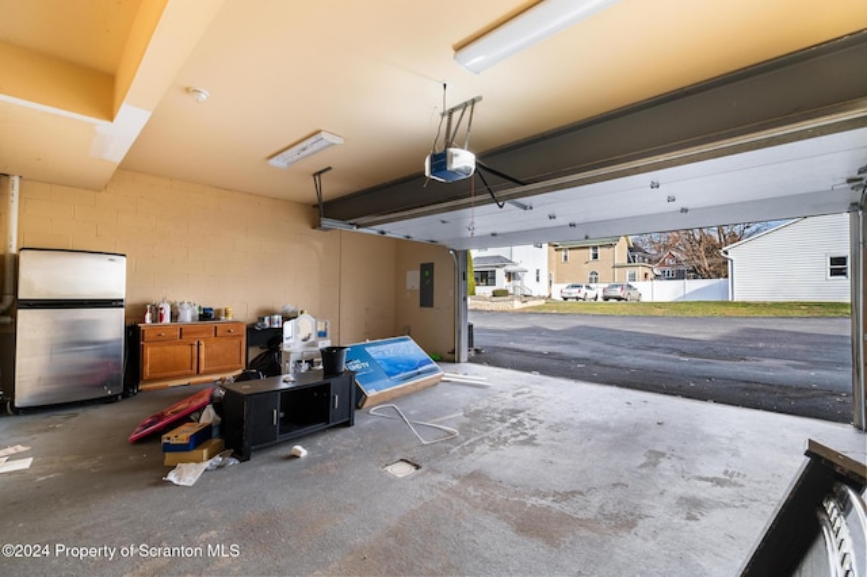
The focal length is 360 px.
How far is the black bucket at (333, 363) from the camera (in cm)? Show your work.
Endpoints: (333, 346), (333, 376)
Physical size ≈ 31.5 cm
Apparent size = 376 - 346 = 30 px
Distance from the camera = focal length × physical size / apparent size = 360 × 31.5 / 30 = 378.0 cm
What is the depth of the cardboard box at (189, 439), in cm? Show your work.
Endpoints: (161, 438), (211, 435)
Physical size ≈ 41.1 cm
Apparent size = √((211 - 161)² + (438 - 435)²) = 50 px
Distance from the camera = focal length × physical size / apparent size = 360 × 41.1 / 50 = 295.9 cm
